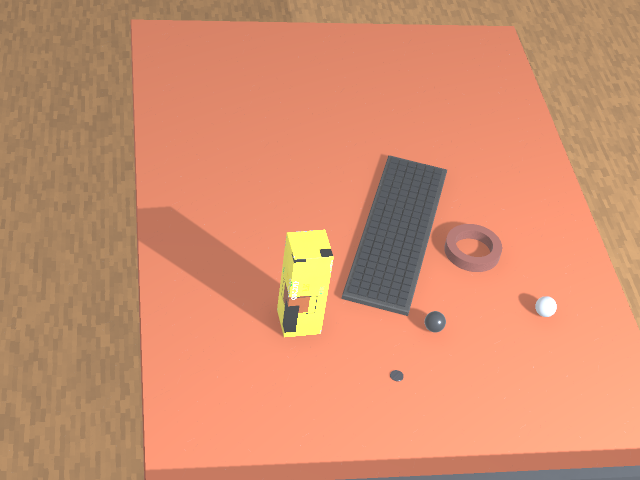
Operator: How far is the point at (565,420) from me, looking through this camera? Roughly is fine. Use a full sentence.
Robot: The distance between the lens and the point at (565,420) is 2.1 m.
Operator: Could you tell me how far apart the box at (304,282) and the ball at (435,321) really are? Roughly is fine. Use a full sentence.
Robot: distance from the box at (304,282) to the ball at (435,321) is roughly 0.3 m
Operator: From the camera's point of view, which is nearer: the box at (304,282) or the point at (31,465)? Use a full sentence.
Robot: Comparing how far the box at (304,282) and the point at (31,465) are from the camera, the nearer is the box at (304,282).
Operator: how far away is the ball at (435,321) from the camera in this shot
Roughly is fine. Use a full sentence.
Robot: The ball at (435,321) lies at roughly 2.2 m from the camera.
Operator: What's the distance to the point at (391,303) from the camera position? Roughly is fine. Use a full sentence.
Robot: The range from the camera to the point at (391,303) is 2.3 m.
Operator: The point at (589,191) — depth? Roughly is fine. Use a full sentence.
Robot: Looking through the camera, the point at (589,191) is about 3.7 m away.
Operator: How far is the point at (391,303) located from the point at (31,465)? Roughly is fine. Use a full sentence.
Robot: A string stretched from the point at (391,303) to the point at (31,465) would measure 1.0 m.
